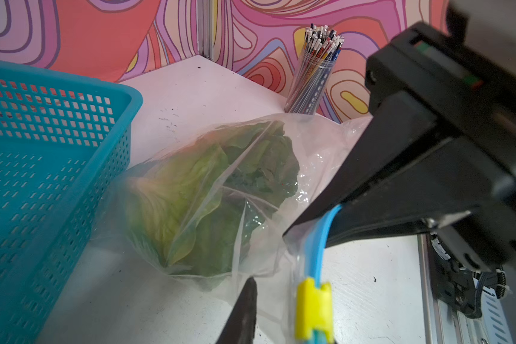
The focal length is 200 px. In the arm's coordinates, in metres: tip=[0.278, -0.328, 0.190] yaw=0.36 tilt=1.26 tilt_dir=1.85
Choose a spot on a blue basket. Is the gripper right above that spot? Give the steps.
Blue basket: pixel (48, 173)
Going straight down, the gripper lands at: (274, 289)
Error right in the picture: about -0.292 m
Error up in the picture: about 0.173 m
Picture right, in the arm's axes = (cos(yaw), sin(yaw)) = (cos(0.36), sin(0.36)) = (0.936, 0.352)
Picture up, in the arm's axes = (-sin(yaw), cos(yaw)) = (-0.352, 0.936)
Move = error right * picture right + error up * picture up = -0.292 * (0.936, 0.352) + 0.173 * (-0.352, 0.936) = (-0.334, 0.059) m
Target = tip + move = (0.278, -0.328) + (-0.334, 0.059) = (-0.056, -0.269) m
Distance to move = sqrt((-0.334)^2 + 0.059^2) = 0.339 m
Lined up (within 0.02 m)? 0.339 >= 0.02, so no
